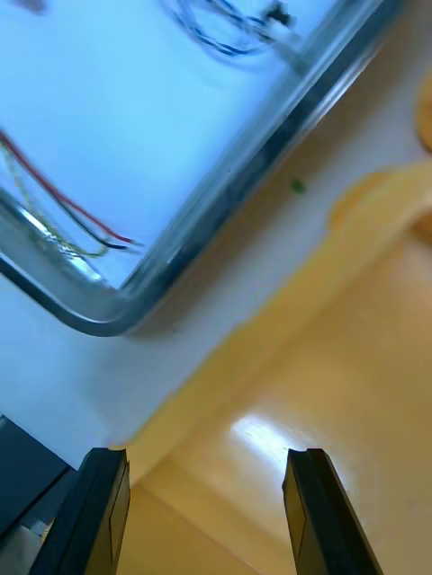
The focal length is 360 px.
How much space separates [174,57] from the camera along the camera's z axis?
0.163 metres

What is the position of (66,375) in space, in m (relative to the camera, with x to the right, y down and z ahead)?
(-0.103, 0.064, 0.257)

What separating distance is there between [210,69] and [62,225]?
0.116 meters

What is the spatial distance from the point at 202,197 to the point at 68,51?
3.83 inches

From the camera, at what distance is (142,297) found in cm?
18.2

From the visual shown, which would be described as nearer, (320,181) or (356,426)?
(320,181)

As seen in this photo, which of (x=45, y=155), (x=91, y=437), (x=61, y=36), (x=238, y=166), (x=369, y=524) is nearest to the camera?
(x=238, y=166)

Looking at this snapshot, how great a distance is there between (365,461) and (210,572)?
15.8 centimetres

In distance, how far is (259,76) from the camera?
0.518ft

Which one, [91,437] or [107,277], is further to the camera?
[91,437]

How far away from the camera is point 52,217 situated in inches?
8.15

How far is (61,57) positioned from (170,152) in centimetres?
7.0

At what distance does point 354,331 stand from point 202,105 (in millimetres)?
140

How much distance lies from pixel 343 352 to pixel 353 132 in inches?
4.51

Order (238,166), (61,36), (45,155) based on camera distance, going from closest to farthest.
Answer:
(238,166)
(61,36)
(45,155)

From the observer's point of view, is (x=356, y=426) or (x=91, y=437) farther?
(x=91, y=437)

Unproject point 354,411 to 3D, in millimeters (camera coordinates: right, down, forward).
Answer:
(87, 75, 211)

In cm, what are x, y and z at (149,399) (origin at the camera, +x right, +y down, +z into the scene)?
(-4.1, 7.8, 24.6)

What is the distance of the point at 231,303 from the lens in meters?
0.206

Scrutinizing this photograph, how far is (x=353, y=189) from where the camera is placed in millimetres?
171

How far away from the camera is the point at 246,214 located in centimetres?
18.5

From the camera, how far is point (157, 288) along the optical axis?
0.583 ft

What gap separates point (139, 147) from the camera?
0.181m
